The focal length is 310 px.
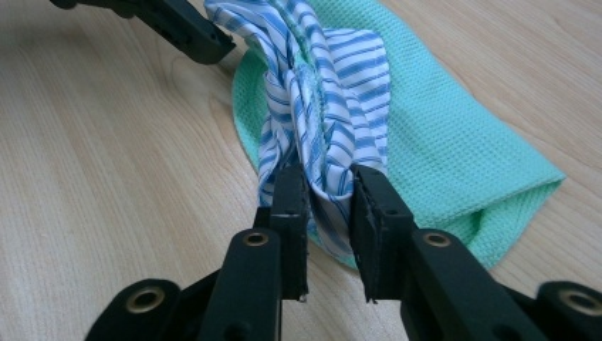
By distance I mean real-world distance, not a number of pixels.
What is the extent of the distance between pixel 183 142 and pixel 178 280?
0.07 metres

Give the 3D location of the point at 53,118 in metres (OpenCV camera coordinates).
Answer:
(-0.139, -0.029, 0.172)

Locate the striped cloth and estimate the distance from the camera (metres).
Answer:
(320,107), 0.112 metres

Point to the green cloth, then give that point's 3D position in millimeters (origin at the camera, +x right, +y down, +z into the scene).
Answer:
(456, 142), at (76, -13, 150)

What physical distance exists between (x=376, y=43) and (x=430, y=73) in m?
0.03

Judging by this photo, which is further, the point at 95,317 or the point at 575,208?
the point at 575,208

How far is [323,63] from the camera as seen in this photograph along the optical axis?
12.2 centimetres

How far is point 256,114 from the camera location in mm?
169

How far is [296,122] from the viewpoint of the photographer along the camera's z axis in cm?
10.2

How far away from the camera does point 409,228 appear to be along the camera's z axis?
7.1 centimetres

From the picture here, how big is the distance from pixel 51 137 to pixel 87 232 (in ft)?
0.21

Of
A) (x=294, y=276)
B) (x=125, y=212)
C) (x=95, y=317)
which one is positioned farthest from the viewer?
(x=125, y=212)

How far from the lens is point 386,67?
6.23 inches

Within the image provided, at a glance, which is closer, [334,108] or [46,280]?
[334,108]

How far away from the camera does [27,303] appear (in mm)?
127

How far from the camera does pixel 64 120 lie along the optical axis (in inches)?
6.77

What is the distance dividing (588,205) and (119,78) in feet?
0.87

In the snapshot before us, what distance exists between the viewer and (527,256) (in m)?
0.14

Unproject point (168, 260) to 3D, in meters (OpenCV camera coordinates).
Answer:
(-0.058, 0.040, 0.136)
